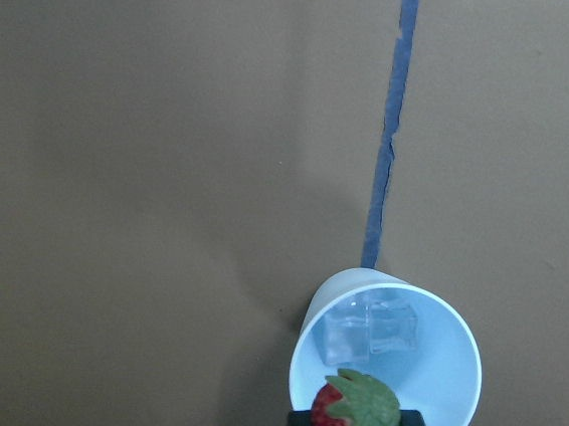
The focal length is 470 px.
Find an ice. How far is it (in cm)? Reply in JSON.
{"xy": [372, 323], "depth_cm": 25.9}
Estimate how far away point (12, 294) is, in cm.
25.6
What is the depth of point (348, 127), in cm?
26.4
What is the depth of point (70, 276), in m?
0.258
